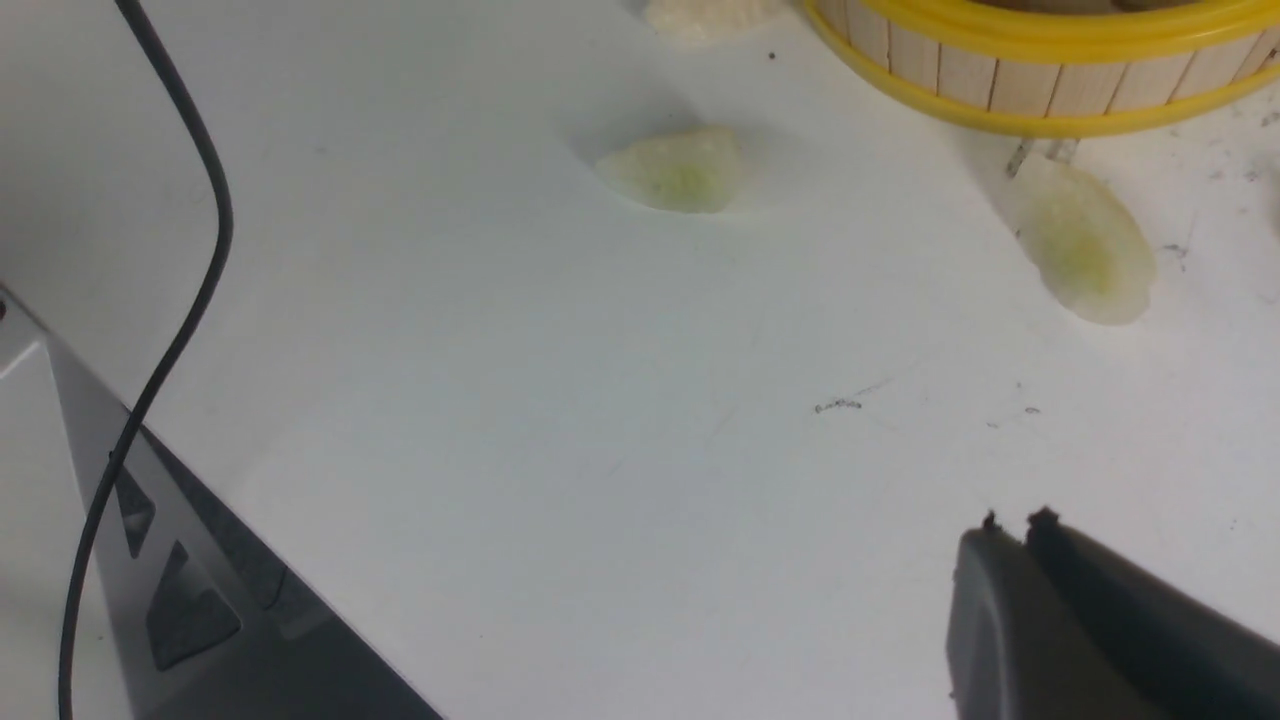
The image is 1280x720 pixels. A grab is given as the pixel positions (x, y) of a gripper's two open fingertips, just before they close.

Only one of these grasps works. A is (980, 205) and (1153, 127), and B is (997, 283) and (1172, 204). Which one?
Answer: B

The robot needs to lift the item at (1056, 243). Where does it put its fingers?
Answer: [[1007, 275], [1162, 212]]

